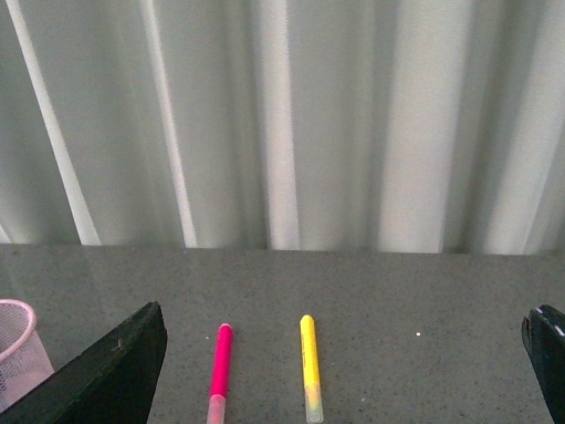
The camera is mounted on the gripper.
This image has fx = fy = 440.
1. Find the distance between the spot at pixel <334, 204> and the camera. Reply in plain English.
About 63.6 cm from the camera.
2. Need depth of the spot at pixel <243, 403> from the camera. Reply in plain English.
About 41.8 cm from the camera.
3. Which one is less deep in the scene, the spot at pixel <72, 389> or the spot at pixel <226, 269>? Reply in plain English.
That's the spot at pixel <72, 389>.
